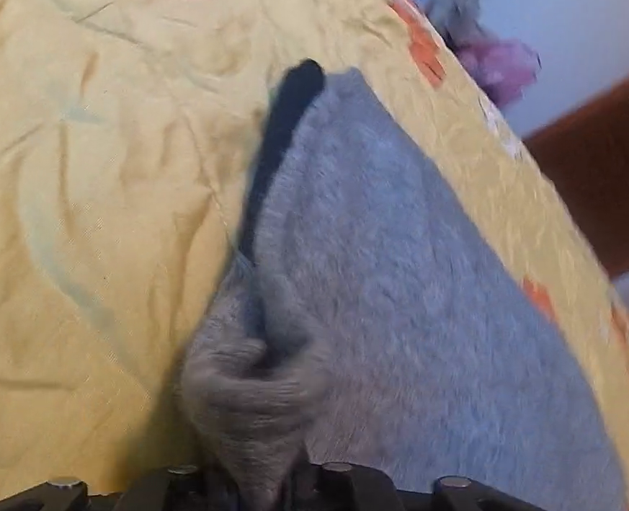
Q1. Is it the spot at pixel (x=264, y=134) or the spot at pixel (x=97, y=385) that's farther from the camera?
A: the spot at pixel (x=264, y=134) B: the spot at pixel (x=97, y=385)
A1. A

Q2. What's the z-distance of the spot at pixel (x=532, y=30) from the camera?
A: 313.4 centimeters B: 655.7 centimeters C: 216.6 centimeters D: 453.3 centimeters
A2. C

Q3. Which lies at the greater depth: the spot at pixel (x=120, y=386) or the spot at pixel (x=442, y=25)?
A: the spot at pixel (x=120, y=386) B: the spot at pixel (x=442, y=25)
A3. B

Q4. What's the as-the-crow-flies distance from the spot at pixel (x=532, y=30) to the spot at pixel (x=264, y=134)?
A: 863.7 centimeters B: 454.2 centimeters C: 125.6 centimeters D: 238.9 centimeters
A4. D

Q5. Find the depth of the spot at pixel (x=465, y=111).
A: 115.2 centimeters B: 232.9 centimeters C: 57.0 centimeters
A5. C

Q6. How far off is the spot at pixel (x=15, y=249) from whoever took this picture?
A: 12.7 centimeters B: 134.5 centimeters C: 61.3 centimeters D: 27.9 centimeters
A6. A

